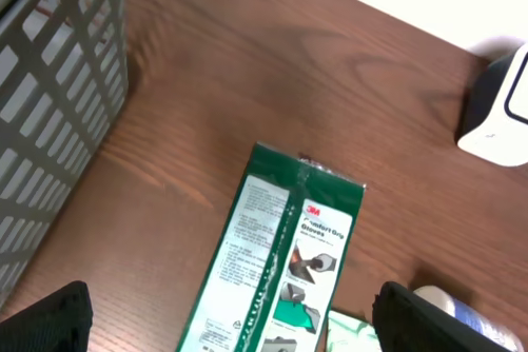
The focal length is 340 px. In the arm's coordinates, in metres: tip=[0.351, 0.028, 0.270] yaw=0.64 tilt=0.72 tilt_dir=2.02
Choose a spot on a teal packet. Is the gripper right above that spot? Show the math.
Teal packet: pixel (254, 326)
Where the gripper would land: (188, 275)
Error right in the image ≈ 0.067 m
Error up in the image ≈ -0.049 m
Image right, in the arm's axes = (cos(yaw), sin(yaw)) = (cos(0.64), sin(0.64)) = (0.802, 0.597)
Image up, in the arm's axes = (-sin(yaw), cos(yaw)) = (-0.597, 0.802)
Move = error right · image right + error up · image up = 0.067 · (0.802, 0.597) + (-0.049) · (-0.597, 0.802) = (0.083, 0.001) m
Target = tip + move = (0.351, 0.028) + (0.083, 0.001) = (0.434, 0.029) m
Distance to move = √(0.083² + 0.001²) = 0.083 m
Lined up (within 0.02 m)? 0.083 ≥ 0.02, so no
